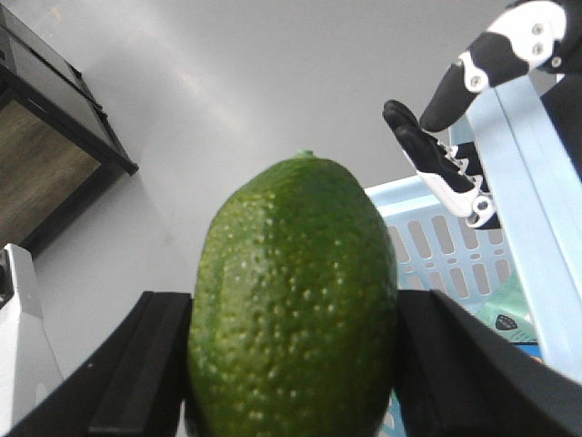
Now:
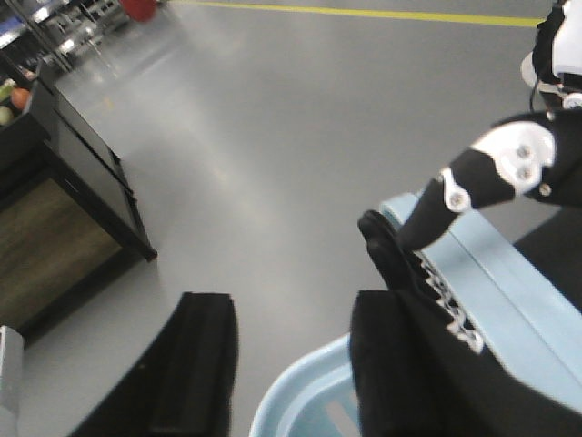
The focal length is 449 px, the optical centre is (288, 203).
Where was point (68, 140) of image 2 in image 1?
[23, 57]
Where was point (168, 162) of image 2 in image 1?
[133, 71]
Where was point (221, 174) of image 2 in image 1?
[191, 79]
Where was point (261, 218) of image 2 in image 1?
[239, 122]
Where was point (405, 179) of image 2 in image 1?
[381, 66]
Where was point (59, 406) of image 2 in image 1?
[70, 317]
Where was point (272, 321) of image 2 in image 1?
hidden
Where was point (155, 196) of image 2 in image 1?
[126, 109]
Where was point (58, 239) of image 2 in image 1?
[35, 162]
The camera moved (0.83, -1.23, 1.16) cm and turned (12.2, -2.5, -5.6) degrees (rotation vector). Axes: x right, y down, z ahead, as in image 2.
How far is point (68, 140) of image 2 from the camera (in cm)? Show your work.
Same point in image 1: (23, 57)
Lens distortion: small
With the camera's turn undone = (23, 57) rotated by (-12.2, 2.5, 5.6) degrees = (71, 137)
Shift in x = 71 − 68 = 3 px, too small to triangulate
Estimated depth ≈ 200.8 cm
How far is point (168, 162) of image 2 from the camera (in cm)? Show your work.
Same point in image 1: (133, 71)
Lens distortion: small
With the camera's turn undone = (133, 71) rotated by (-12.2, 2.5, 5.6) degrees = (169, 158)
Shift in y = 158 − 162 = -4 px, too small to triangulate
Estimated depth ≈ 273.4 cm
